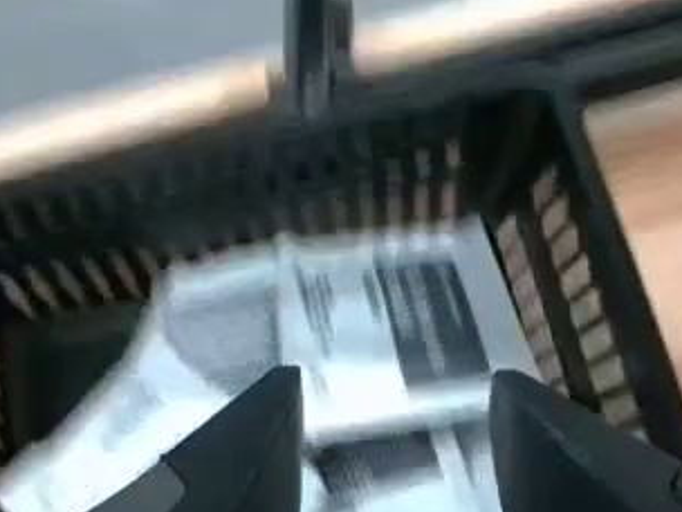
Query: Work out how far pixel (411, 79) is from the camera's viewpoint. In metres, please.
Result: 0.176
Query: Work out how far pixel (389, 95) is from the camera's viewpoint. In metres, please.
Result: 0.169
Query: Work out how far pixel (436, 369) is from the camera's viewpoint. In metres, please.
Result: 0.158
Query: Work out how far pixel (261, 504) is from the camera's viewpoint. In metres, please.
Result: 0.072
Query: Work out how far pixel (247, 470) is from the camera's viewpoint. In metres, please.
Result: 0.072
Query: Work out how far pixel (178, 196) is from the camera's viewpoint. In metres, please.
Result: 0.175
